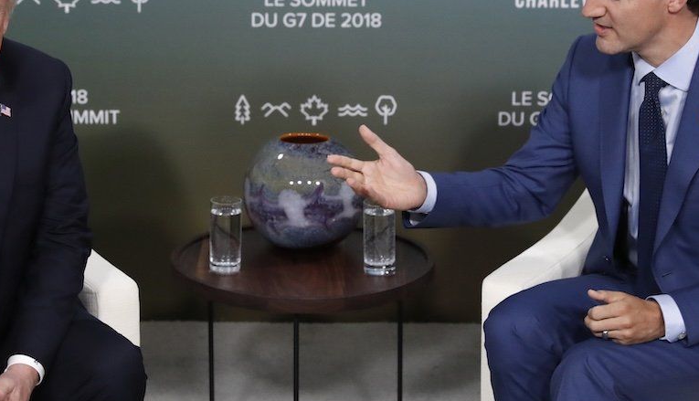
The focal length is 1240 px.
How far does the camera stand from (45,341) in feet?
7.51

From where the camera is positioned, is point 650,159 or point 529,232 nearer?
point 650,159

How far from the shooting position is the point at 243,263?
285 centimetres

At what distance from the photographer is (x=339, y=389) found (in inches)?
136

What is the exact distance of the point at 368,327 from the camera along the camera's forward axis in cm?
391

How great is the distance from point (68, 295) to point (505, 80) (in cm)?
170

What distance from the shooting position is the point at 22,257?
7.85ft

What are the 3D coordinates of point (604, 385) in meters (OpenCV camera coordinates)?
(0.45, 0.33, 2.23)

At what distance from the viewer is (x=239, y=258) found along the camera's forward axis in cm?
281

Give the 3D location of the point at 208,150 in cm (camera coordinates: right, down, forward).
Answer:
(-42, -15, 368)

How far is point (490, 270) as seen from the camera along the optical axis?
12.6 ft

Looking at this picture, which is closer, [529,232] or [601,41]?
[601,41]

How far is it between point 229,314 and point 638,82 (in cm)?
179

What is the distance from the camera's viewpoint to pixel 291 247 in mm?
2855

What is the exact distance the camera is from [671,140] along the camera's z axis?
246 cm

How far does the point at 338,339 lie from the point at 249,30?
3.21ft

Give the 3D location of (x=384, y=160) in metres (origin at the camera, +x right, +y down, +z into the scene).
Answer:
(0.07, -0.08, 2.55)

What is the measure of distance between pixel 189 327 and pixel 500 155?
3.58ft

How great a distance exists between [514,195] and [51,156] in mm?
973

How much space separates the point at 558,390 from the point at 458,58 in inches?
61.8

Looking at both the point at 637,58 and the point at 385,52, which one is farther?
the point at 385,52
